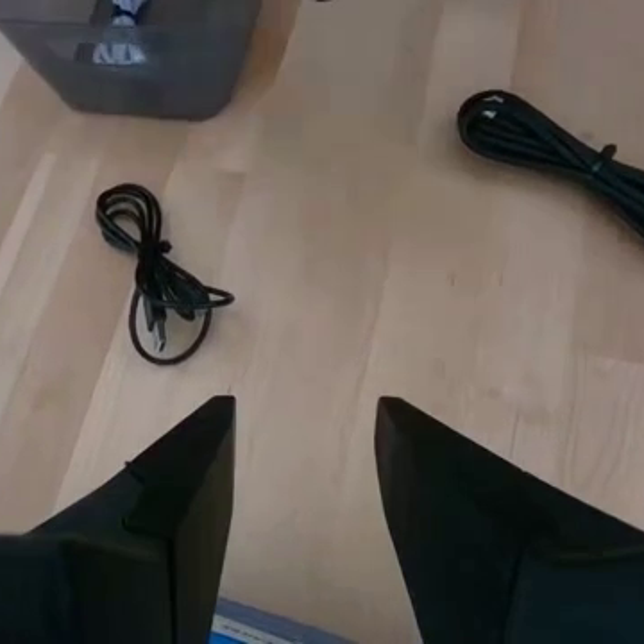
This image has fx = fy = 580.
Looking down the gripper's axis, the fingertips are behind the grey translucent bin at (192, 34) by 26.0 centimetres.
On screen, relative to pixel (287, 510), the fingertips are higher.
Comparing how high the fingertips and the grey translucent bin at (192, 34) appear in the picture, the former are lower.
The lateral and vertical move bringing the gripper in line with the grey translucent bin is 4.3 centimetres to the left and 9.9 centimetres up.
